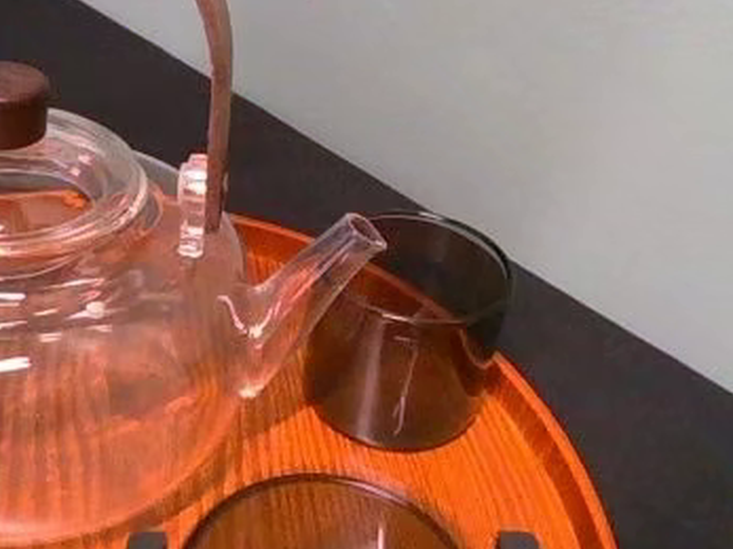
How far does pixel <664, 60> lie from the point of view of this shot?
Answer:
approximately 34.4 cm
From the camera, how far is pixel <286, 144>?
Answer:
approximately 50.7 cm
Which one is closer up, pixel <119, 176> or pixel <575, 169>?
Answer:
pixel <119, 176>
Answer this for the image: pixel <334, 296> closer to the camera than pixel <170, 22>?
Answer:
yep
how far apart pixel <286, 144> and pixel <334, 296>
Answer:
approximately 26.3 cm
